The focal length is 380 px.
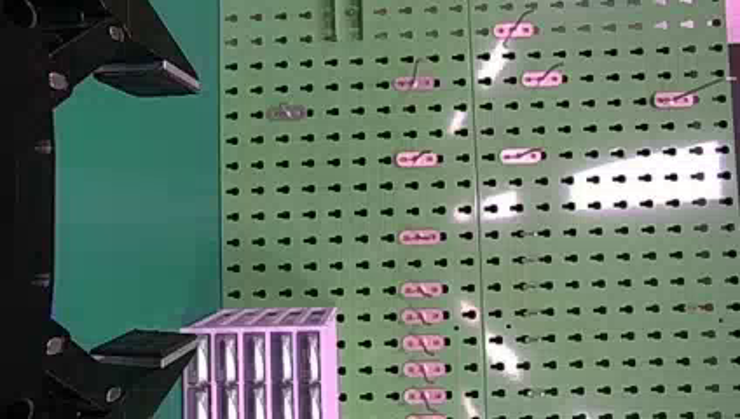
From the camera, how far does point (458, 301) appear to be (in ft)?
2.337

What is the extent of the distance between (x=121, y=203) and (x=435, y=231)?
504 mm

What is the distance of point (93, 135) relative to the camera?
15.62 inches

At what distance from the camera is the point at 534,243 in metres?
0.716

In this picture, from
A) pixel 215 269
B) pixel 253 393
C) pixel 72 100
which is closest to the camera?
pixel 72 100

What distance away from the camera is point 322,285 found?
0.716 meters

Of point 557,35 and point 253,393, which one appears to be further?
point 557,35

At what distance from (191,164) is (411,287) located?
0.441 meters

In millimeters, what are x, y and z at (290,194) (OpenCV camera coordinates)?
(-151, -33, 725)

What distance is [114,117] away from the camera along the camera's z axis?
0.430 metres

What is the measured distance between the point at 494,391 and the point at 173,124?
727 millimetres

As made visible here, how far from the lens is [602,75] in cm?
73.1

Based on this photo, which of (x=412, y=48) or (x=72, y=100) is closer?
(x=72, y=100)

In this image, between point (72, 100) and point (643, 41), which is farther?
point (643, 41)

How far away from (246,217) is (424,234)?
0.343 m

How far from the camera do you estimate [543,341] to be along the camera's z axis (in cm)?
70.6

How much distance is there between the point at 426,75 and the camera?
2.414ft

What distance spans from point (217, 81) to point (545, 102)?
637mm

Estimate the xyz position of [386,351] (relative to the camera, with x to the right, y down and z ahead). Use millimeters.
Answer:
(33, 263, 709)

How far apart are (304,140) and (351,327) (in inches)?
14.75

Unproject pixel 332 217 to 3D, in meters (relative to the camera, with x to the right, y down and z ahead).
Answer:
(-0.071, 0.010, 0.731)

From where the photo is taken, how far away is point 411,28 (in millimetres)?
741

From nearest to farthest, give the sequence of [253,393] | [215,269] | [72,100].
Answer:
[72,100], [253,393], [215,269]
